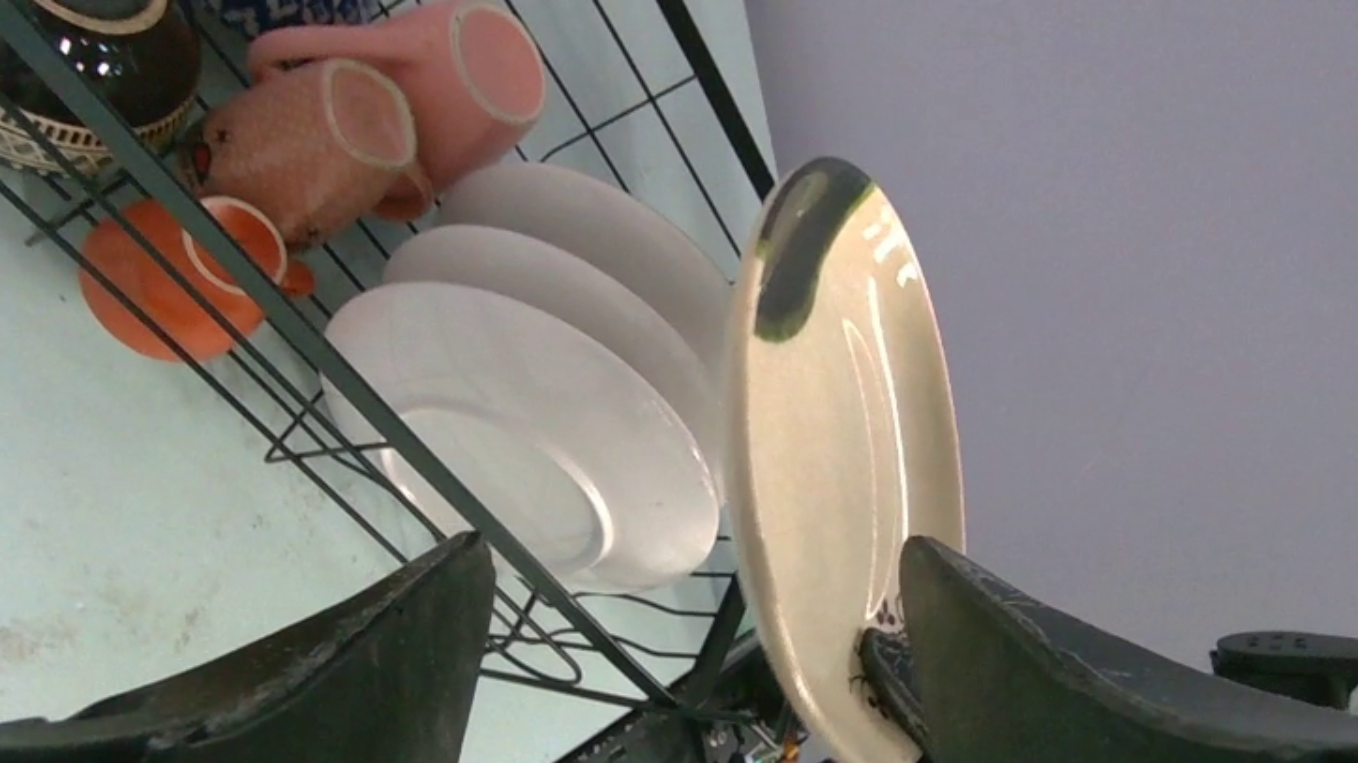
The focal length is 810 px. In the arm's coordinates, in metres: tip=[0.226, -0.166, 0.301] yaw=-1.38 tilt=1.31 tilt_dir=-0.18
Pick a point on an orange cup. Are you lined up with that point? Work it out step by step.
Orange cup: pixel (111, 252)
Spot straight below the gripper: (102, 600)
Gap right in the picture ≈ -0.031 m
Gap up in the picture ≈ 0.123 m
Picture right, in the arm's axes = (cos(yaw), sin(yaw)) = (cos(-1.38), sin(-1.38)) = (0.190, -0.982)
Picture up, in the arm's axes = (-sin(yaw), cos(yaw)) = (0.982, 0.190)
Move = gap right * picture right + gap up * picture up = -0.031 * (0.190, -0.982) + 0.123 * (0.982, 0.190) = (0.115, 0.054) m
Goal = tip + move = (0.226, -0.166) + (0.115, 0.054) = (0.341, -0.112) m
Distance to move = sqrt(0.115^2 + 0.054^2) = 0.127 m
Lined up (within 0.02 m)? 0.127 >= 0.02, so no
